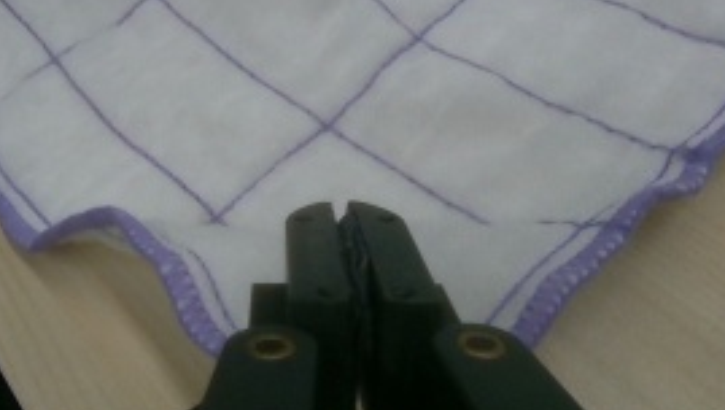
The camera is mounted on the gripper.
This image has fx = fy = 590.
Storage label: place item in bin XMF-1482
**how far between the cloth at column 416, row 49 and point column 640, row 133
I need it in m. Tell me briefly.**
About 0.069 meters.

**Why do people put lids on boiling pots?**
A lid traps heat, so the water boils faster and uses less energy.

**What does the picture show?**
A black gripper is positioned at the edge of a light cloth with purple lines and trim, lying on a pale wood-like surface.

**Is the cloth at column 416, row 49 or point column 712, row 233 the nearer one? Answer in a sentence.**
The nearer one is point column 712, row 233.

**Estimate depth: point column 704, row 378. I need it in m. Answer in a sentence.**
It's about 0.142 meters away.

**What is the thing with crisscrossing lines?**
It is a piece of cloth.

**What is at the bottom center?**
It is a black two-fingered gripper.

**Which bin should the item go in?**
The item should go in bin XMF-1482.

